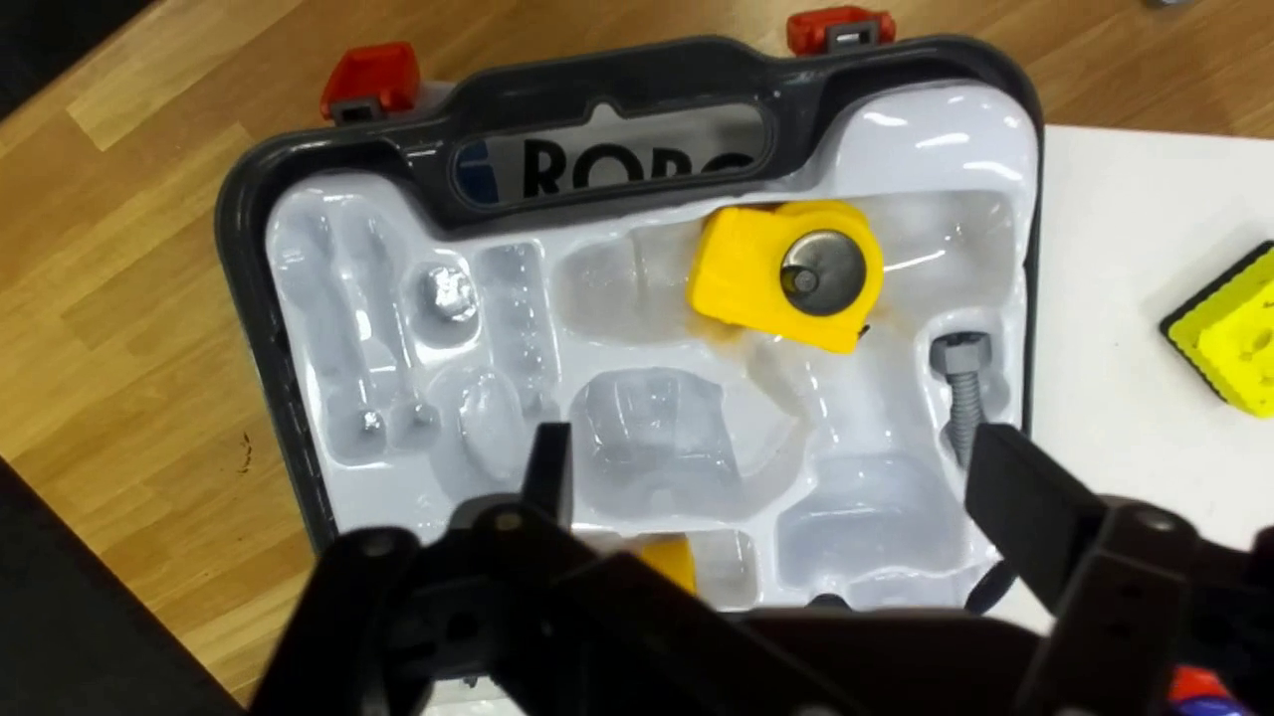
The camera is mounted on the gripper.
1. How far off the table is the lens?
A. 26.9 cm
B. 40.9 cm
B
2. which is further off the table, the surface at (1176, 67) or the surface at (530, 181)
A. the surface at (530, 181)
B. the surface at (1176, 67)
A
